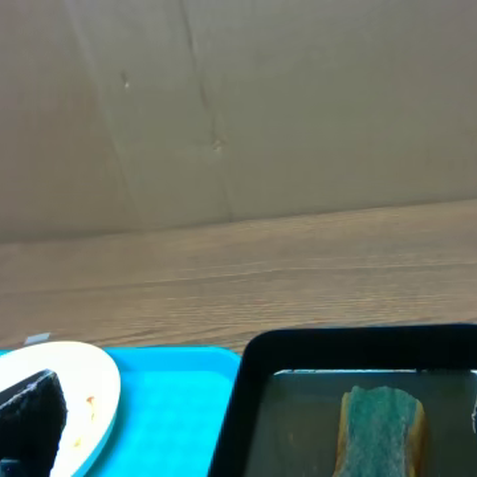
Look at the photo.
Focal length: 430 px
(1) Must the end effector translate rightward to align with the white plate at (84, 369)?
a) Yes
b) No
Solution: b
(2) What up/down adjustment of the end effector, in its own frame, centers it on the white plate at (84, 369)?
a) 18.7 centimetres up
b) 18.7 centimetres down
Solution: b
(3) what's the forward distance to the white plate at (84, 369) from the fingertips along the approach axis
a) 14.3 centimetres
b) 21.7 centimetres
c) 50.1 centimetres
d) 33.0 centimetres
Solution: b
